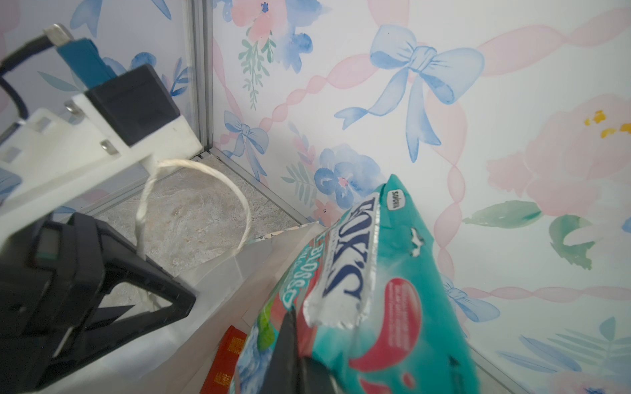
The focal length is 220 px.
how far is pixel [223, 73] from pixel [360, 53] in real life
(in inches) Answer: 12.5
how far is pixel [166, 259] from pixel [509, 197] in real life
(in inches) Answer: 22.4
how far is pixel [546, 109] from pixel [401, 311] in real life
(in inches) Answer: 13.9
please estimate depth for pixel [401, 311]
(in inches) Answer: 2.8
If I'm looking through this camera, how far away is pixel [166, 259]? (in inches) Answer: 15.5
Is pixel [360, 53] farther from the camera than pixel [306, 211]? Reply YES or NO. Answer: NO
